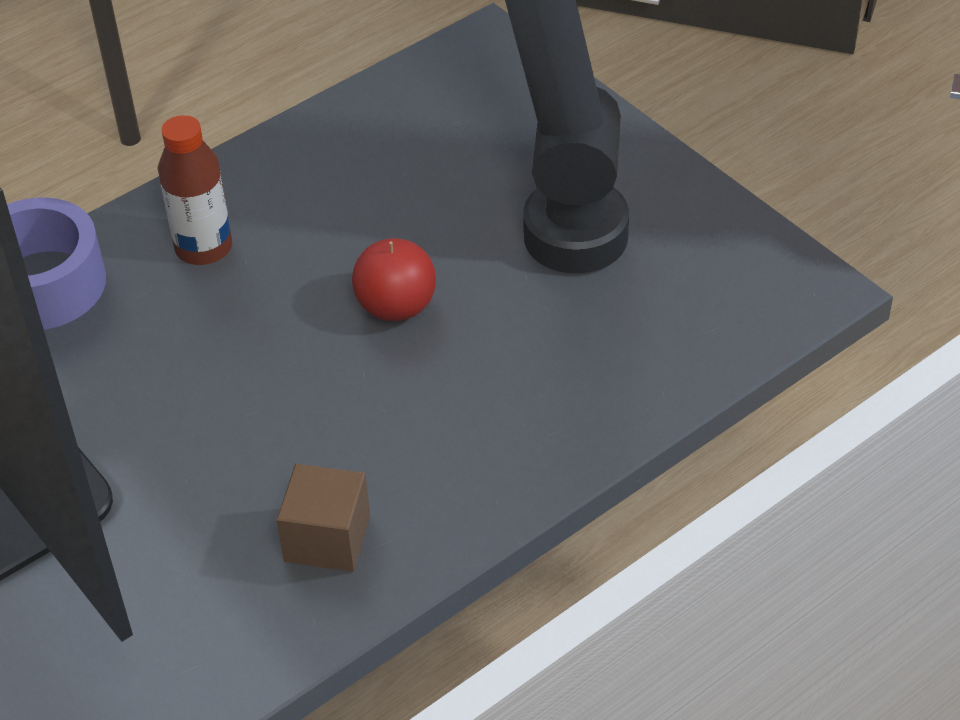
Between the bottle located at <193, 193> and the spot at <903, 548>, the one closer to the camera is the spot at <903, 548>.
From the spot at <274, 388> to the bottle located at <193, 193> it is 0.6 feet.
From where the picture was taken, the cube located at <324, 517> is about 4.2 feet away.
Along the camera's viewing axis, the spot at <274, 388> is 4.7 feet out.
